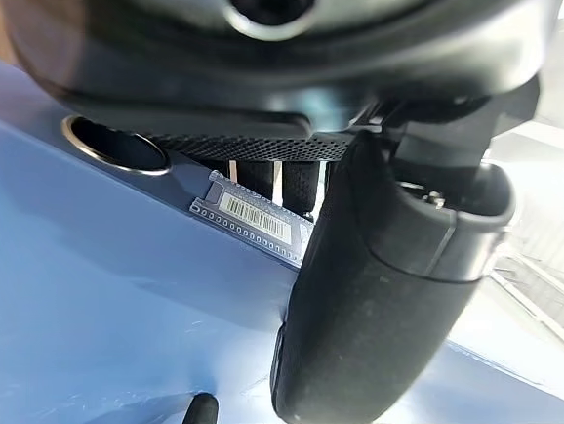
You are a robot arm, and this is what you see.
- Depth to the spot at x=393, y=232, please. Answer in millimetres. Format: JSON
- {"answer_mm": 59}
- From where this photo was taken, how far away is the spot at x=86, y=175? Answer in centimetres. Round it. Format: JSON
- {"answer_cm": 9}
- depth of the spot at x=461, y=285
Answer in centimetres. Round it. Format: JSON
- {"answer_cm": 6}
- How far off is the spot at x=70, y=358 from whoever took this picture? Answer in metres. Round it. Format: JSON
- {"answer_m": 0.13}
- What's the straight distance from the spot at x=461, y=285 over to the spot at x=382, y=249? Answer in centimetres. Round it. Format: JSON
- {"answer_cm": 2}
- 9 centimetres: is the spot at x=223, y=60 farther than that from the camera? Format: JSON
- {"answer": false}
